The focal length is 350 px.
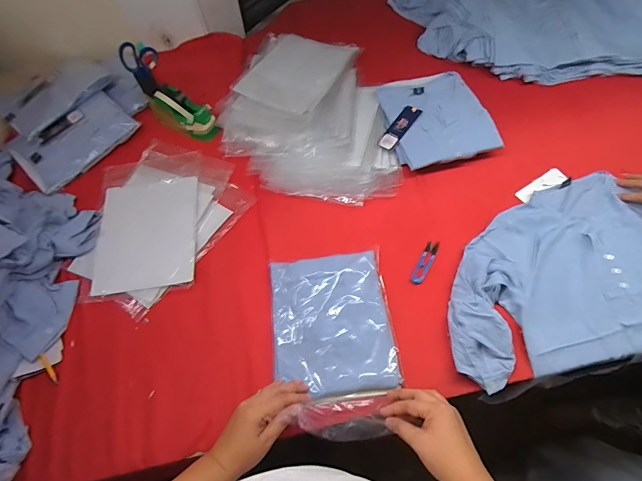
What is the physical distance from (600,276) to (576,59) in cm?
57.5

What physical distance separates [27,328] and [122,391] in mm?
221

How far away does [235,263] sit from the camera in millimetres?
737

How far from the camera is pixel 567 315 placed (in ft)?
2.068

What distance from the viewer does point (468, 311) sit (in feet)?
2.022

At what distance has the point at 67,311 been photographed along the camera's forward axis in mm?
702

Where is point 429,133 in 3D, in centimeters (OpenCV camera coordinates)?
(24.1, -23.7, 78.2)

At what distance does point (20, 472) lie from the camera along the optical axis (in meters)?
0.554

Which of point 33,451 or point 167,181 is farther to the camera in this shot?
point 167,181

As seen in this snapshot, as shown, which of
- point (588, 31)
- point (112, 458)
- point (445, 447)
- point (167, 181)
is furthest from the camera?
point (588, 31)

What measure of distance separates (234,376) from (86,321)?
0.305 metres

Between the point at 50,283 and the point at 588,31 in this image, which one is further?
the point at 588,31

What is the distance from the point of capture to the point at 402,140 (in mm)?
802

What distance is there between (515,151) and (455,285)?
44.7 cm

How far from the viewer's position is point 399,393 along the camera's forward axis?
542mm

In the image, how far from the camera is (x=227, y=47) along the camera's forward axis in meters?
1.061

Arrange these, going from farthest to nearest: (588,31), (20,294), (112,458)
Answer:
1. (588,31)
2. (20,294)
3. (112,458)

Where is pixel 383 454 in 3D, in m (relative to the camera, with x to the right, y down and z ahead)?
(0.204, 0.705, 1.160)

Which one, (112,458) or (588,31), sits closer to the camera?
(112,458)

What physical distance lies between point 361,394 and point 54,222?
2.337 ft

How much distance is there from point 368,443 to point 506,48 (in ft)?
4.038

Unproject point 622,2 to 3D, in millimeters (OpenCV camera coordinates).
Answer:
(801, -632, 937)

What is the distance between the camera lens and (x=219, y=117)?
864 mm
